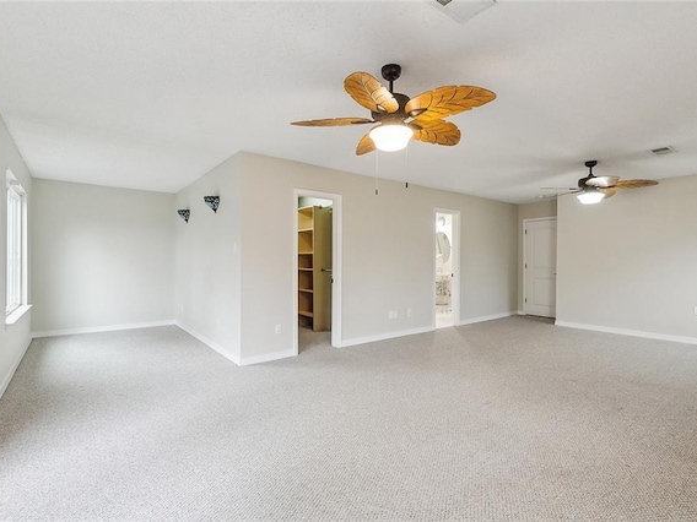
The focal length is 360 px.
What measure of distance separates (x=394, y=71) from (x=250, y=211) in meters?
2.43

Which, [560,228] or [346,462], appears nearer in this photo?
[346,462]

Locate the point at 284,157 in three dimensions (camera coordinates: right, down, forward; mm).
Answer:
(-755, -1230, 4310)

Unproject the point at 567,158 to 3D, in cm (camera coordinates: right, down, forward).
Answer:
(263, -123, 422)

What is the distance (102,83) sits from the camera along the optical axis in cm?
254

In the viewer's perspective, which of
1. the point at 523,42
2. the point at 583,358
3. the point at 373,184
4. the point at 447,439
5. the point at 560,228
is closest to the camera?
the point at 523,42

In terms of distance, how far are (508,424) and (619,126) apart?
2.79 metres

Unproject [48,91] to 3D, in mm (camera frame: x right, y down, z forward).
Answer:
(-2159, -1227, 2691)

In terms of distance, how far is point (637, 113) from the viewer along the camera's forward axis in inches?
113

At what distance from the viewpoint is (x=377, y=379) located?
361 centimetres

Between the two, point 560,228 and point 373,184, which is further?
point 560,228

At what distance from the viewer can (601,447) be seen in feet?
7.43

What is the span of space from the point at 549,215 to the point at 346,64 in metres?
6.38

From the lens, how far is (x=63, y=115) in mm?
3144

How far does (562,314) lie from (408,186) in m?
3.68

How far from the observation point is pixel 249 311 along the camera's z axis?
13.5ft

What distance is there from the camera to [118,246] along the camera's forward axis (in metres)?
6.21

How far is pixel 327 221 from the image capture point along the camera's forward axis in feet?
19.8

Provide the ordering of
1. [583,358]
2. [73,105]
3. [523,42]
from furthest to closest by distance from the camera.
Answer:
[583,358] > [73,105] > [523,42]

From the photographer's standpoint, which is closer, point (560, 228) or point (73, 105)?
point (73, 105)

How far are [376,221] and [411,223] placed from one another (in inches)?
29.1

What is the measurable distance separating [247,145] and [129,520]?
10.6 feet

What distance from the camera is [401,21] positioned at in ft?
5.93
